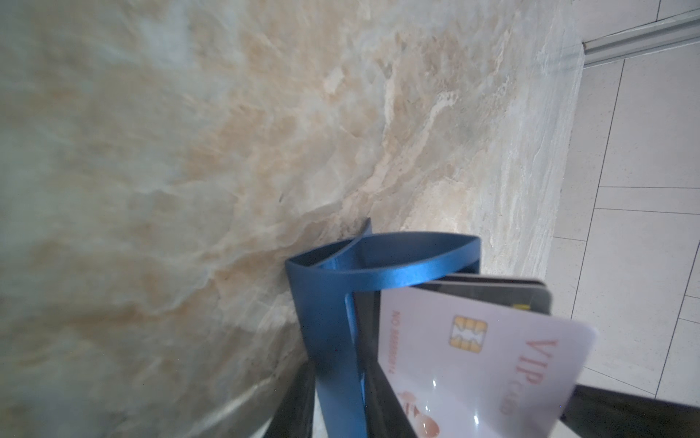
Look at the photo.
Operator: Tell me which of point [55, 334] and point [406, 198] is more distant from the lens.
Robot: Point [406, 198].
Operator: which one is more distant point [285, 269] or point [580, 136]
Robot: Point [580, 136].
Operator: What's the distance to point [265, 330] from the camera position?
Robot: 0.079 m.
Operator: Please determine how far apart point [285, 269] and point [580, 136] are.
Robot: 0.691 m.
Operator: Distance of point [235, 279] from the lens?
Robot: 0.070 m.
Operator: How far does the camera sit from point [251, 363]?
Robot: 0.078 m.
